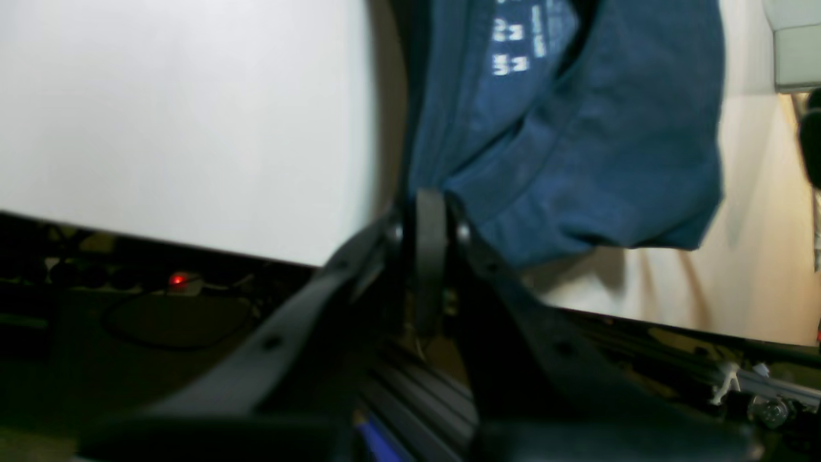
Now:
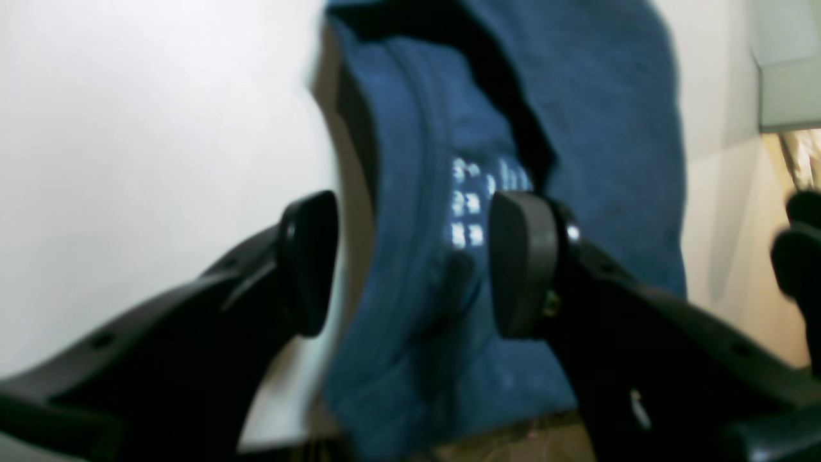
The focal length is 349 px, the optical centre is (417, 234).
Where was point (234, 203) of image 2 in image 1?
out of view
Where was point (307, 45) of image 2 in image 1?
out of view
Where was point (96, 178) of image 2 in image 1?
out of view
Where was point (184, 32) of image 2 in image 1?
out of view
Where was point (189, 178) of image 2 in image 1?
out of view
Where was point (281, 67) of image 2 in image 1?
out of view
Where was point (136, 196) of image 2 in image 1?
out of view
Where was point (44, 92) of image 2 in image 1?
out of view
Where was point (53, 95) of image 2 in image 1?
out of view
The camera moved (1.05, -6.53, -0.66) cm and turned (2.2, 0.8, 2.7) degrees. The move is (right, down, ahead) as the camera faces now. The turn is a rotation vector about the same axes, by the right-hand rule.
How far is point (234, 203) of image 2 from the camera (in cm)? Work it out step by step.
Match in image 1: out of view, so can't triangulate
Depth: about 12.2 cm
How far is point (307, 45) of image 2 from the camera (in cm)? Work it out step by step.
Match in image 1: out of view, so can't triangulate
Depth: about 13.4 cm
